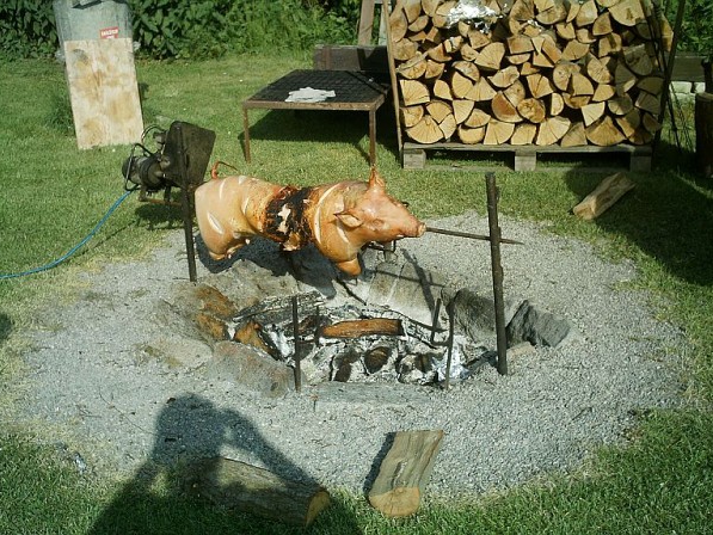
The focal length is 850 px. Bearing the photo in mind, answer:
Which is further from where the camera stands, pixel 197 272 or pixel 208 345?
pixel 197 272

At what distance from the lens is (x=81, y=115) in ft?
30.4

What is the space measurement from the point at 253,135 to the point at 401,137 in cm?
218

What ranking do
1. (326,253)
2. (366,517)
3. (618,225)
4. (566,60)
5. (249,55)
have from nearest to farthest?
(366,517) < (326,253) < (618,225) < (566,60) < (249,55)

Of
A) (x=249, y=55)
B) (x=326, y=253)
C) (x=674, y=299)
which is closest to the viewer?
(x=326, y=253)

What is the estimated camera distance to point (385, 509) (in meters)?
3.69

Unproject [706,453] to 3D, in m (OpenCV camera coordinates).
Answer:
(1.65, 0.87, 4.00)

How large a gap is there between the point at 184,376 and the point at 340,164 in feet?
14.9

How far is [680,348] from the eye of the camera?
4874mm

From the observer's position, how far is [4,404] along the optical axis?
4.44 meters

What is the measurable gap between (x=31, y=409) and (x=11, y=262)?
2173 millimetres

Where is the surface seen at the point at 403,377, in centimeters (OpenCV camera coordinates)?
(28, 66, 505)

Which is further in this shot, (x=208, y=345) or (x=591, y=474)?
(x=208, y=345)

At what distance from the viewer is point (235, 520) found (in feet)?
12.1

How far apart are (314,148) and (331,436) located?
5656 millimetres

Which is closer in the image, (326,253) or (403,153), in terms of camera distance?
(326,253)

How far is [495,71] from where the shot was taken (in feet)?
26.8

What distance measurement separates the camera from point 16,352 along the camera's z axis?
490 centimetres

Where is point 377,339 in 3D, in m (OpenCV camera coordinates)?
(0.14, 0.46, 5.40)

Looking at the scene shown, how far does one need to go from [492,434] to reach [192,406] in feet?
5.01

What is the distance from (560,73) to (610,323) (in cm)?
359

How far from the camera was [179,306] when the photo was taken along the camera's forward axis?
17.3 ft

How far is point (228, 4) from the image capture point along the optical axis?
1417 cm
